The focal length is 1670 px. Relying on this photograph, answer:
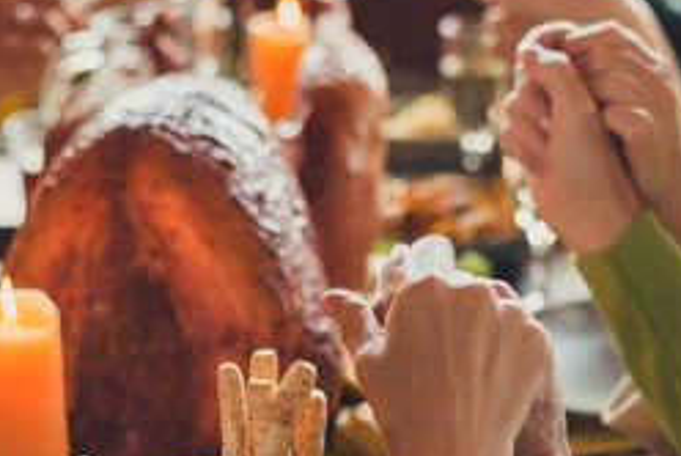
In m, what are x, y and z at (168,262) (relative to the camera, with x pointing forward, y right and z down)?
(1.40, -0.14, 0.03)

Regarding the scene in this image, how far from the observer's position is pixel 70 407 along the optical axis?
1.44 m

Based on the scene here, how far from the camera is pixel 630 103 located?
5.07 feet

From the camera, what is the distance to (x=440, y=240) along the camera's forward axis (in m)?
1.11

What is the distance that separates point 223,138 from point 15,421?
30cm

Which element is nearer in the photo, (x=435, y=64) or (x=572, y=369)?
(x=572, y=369)

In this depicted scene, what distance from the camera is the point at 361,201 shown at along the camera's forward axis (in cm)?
172

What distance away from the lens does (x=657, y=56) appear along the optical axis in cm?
167

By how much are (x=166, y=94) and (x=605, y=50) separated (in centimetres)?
42

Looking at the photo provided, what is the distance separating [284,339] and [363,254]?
352 mm

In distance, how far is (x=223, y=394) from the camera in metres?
1.09

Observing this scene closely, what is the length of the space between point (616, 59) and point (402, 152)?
2.92 ft

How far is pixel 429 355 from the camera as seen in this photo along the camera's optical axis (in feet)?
3.27

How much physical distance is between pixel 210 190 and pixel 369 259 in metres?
0.51

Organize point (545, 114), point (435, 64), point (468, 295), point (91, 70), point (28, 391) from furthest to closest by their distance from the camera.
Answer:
point (435, 64) → point (91, 70) → point (545, 114) → point (28, 391) → point (468, 295)

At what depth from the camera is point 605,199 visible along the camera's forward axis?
4.99ft

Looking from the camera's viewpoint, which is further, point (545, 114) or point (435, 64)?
point (435, 64)

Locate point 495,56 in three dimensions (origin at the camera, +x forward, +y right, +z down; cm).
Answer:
(208, 19, -21)

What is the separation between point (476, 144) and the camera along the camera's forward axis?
234 centimetres

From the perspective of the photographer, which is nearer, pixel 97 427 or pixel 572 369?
pixel 97 427

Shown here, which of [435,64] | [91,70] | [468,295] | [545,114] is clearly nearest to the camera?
[468,295]

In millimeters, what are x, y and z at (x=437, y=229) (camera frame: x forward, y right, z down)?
(2077, 122, 2)

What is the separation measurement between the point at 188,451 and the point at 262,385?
354 mm
